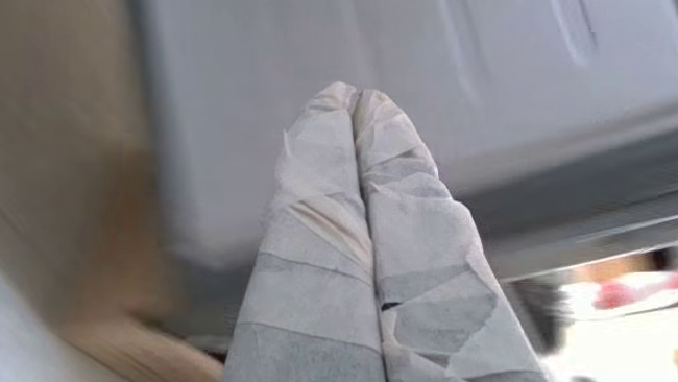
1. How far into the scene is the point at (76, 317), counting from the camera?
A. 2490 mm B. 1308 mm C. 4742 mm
B
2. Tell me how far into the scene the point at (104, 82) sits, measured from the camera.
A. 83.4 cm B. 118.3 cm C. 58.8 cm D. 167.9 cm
D
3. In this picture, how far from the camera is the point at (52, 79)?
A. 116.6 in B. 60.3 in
B
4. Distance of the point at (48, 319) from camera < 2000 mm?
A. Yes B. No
A
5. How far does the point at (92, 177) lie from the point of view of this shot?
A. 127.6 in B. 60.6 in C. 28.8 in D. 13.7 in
B
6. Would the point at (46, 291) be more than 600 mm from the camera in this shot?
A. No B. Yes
B
